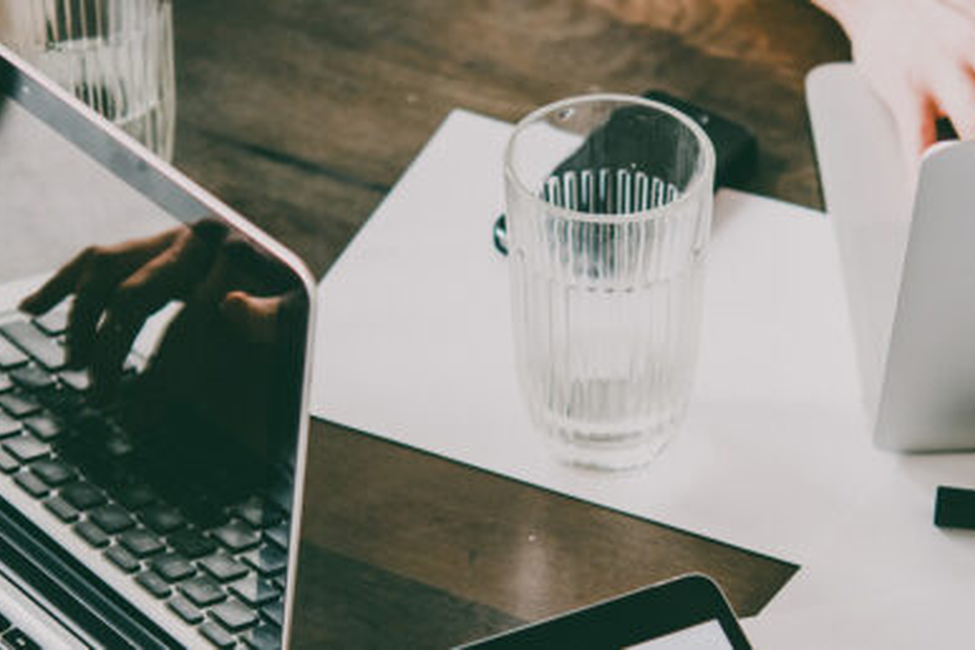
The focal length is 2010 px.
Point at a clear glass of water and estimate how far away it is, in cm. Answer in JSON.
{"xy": [608, 273], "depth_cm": 68.0}
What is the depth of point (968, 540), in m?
0.693
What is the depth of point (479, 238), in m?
0.815
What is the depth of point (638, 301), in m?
0.687
